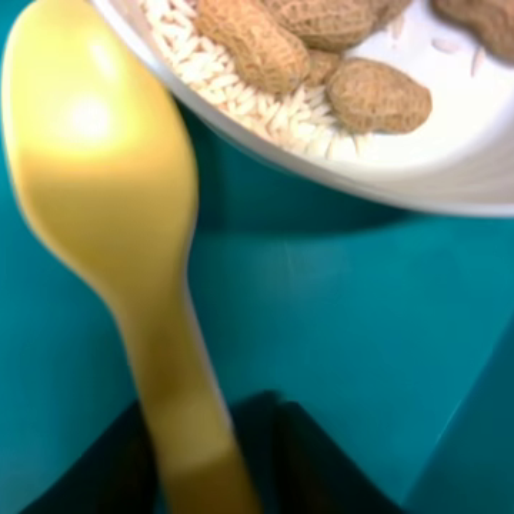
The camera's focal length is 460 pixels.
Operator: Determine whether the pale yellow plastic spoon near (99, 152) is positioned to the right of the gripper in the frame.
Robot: no
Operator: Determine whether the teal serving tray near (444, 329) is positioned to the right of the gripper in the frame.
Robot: yes
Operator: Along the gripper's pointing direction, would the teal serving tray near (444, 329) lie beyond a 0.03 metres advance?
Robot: no
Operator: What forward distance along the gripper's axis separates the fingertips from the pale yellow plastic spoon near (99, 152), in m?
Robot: 0.013
